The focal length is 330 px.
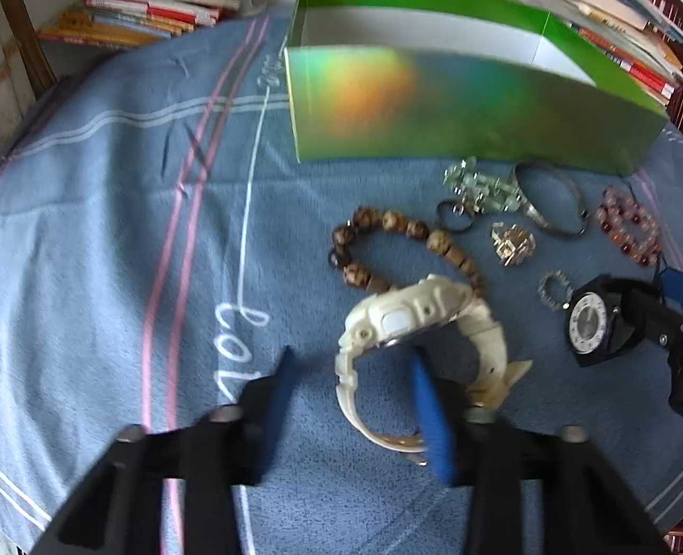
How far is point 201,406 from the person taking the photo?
120 millimetres

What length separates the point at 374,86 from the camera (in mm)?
136

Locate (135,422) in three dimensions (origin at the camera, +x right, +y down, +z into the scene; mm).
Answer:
(-94, 66, 114)

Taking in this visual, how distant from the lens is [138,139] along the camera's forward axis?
204mm

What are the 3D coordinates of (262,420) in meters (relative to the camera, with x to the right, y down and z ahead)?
(-0.021, 0.037, 0.078)

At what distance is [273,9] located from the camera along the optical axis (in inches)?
14.41

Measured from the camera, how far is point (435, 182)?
175 mm

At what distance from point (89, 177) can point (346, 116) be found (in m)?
0.202

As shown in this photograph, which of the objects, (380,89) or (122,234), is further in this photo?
(122,234)

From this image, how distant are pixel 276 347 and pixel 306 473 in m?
0.054

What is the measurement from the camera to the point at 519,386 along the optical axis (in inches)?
4.81

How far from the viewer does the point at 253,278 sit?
148 mm

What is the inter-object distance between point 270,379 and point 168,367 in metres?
0.063

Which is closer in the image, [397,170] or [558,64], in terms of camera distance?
[397,170]

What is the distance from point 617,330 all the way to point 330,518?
5.59 inches

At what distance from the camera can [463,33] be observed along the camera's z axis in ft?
0.835

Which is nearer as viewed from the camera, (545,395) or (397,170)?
(545,395)
